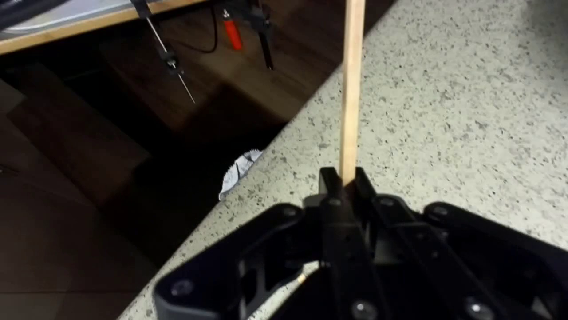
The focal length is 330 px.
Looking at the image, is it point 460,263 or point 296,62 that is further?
point 296,62

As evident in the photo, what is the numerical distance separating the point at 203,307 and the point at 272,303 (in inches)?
8.32

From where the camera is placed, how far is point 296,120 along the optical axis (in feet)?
1.128

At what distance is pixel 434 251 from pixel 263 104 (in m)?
1.238

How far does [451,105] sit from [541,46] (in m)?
0.127

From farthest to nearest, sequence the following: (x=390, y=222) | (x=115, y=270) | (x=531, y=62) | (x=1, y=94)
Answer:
(x=1, y=94) → (x=115, y=270) → (x=531, y=62) → (x=390, y=222)

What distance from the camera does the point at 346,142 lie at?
15.1 cm

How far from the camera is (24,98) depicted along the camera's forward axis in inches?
55.60

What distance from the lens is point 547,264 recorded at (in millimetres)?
94

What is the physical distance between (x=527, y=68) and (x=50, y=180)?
125.0cm

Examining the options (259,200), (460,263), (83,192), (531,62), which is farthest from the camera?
(83,192)

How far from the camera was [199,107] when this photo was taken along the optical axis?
1319 millimetres

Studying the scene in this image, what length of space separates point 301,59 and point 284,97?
0.192 metres

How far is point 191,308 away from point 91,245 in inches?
35.42

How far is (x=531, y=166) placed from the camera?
12.00 inches

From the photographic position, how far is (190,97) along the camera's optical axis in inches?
52.69

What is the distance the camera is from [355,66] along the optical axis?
5.56 inches

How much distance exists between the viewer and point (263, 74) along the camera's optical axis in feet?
4.420

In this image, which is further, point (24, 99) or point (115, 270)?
point (24, 99)

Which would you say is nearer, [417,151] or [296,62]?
[417,151]

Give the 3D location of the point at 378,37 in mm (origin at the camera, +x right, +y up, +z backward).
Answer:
(107, 142, -376)

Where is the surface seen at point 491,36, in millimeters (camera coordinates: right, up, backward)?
(229, 138, -363)

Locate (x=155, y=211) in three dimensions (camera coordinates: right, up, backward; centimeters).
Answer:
(-47.4, -18.4, -118.1)
